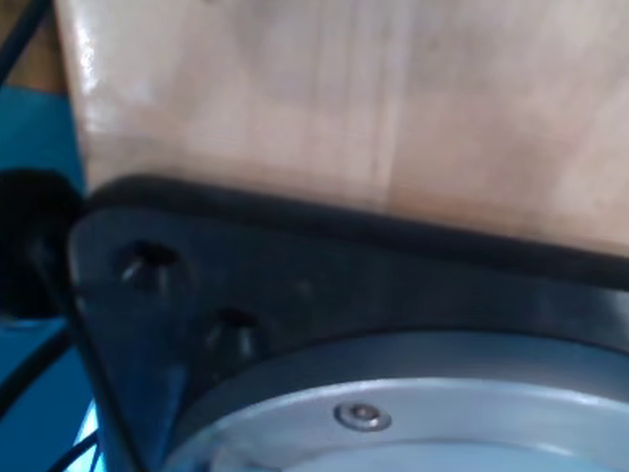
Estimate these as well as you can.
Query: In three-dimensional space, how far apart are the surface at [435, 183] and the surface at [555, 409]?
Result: 1.5 in
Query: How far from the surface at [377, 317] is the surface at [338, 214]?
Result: 0.7 in
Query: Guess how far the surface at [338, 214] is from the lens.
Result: 5.3 in
